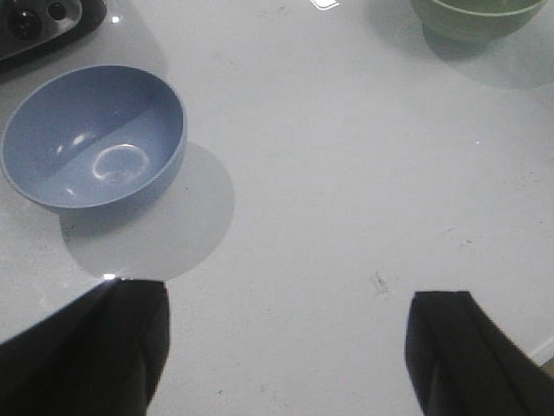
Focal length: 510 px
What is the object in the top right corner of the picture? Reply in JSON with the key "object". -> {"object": "green bowl"}
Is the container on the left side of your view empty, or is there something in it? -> It is empty.
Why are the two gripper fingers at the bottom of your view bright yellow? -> They aren't yellow; the gripper fingers at the bottom are black.
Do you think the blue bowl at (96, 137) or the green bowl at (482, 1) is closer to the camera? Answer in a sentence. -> Pretty sure it's the blue bowl.
